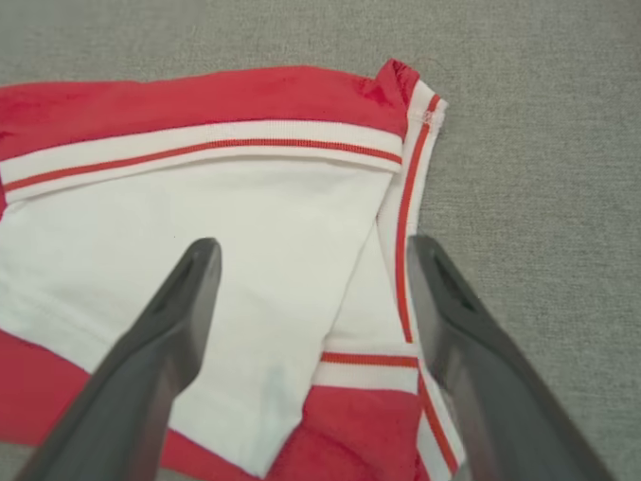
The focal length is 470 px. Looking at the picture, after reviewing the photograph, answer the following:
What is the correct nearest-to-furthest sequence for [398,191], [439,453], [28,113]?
[439,453] < [398,191] < [28,113]

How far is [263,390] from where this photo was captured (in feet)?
0.540

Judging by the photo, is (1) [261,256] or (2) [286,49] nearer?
(1) [261,256]

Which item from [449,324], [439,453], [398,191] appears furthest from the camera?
[398,191]

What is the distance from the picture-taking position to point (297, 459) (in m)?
0.162

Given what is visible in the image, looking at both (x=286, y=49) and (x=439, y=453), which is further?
(x=286, y=49)

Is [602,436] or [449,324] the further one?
[602,436]

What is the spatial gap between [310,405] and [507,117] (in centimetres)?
15.1

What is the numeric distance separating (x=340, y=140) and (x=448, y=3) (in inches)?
4.64

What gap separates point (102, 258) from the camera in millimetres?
179

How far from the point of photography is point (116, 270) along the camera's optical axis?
17.8 cm

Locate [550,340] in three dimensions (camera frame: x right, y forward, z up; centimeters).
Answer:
(8.4, 17.9, -3.7)

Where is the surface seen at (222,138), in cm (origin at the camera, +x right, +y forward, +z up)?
(-4.1, 19.4, 4.3)

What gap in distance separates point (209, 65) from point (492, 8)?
0.152 meters

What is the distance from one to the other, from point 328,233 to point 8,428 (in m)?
0.143

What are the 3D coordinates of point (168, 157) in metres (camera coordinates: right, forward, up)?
(-0.064, 0.193, 0.035)

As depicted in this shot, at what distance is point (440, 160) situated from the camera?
0.678ft

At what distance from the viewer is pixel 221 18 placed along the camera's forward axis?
251 mm

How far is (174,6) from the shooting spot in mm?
259

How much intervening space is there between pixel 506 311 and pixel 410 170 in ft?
0.215

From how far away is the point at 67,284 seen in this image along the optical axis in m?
0.176

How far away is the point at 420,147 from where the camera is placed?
199mm

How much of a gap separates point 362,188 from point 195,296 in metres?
0.115
